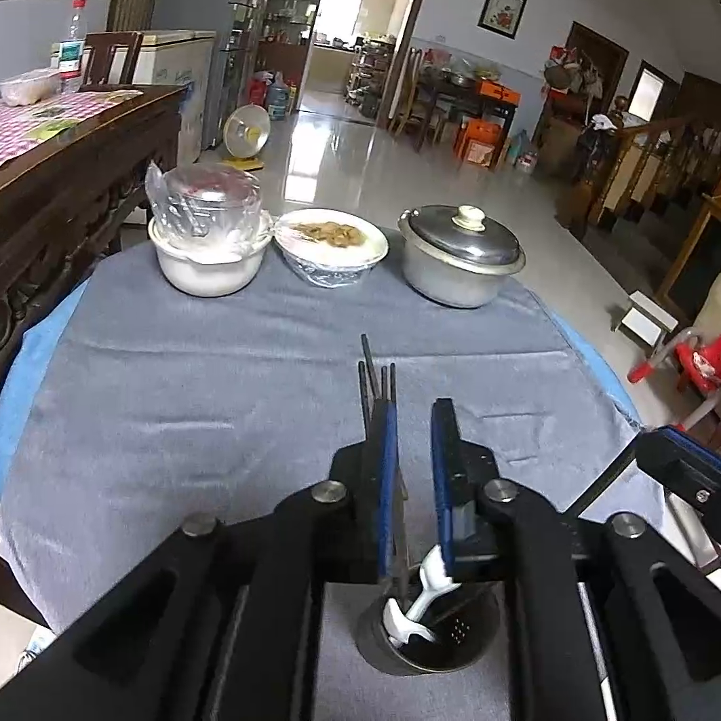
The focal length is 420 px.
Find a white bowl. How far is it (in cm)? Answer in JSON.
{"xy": [199, 278], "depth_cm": 50.2}
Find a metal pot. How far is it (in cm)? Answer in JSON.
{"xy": [459, 254], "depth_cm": 62.4}
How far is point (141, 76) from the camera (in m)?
1.195
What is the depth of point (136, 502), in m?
0.286
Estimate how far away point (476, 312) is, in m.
0.695
